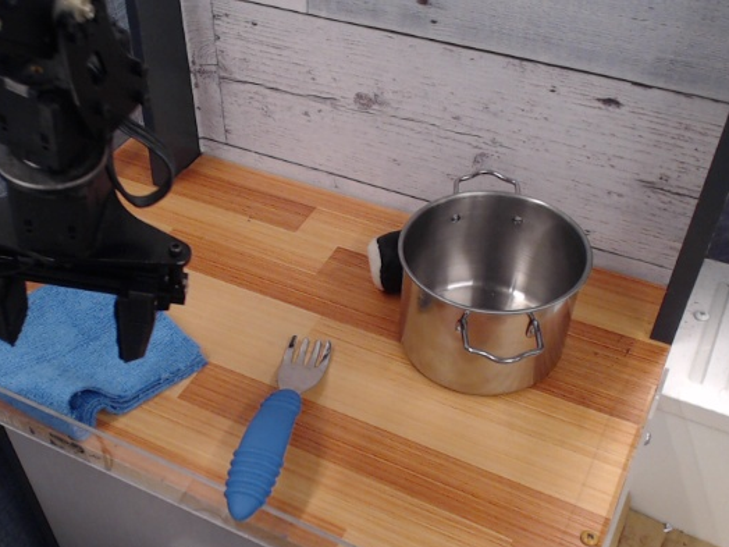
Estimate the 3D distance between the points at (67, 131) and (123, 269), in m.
0.08
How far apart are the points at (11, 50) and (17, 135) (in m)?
0.06
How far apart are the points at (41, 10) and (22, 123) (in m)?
0.06
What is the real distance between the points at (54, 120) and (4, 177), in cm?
3.3
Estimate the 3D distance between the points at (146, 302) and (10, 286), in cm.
6.7
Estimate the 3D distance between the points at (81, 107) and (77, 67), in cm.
1.8
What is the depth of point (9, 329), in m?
0.37
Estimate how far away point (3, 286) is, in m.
0.36
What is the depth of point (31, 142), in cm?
28.7
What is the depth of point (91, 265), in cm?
35.3
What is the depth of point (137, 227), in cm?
34.6
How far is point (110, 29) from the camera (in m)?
0.27
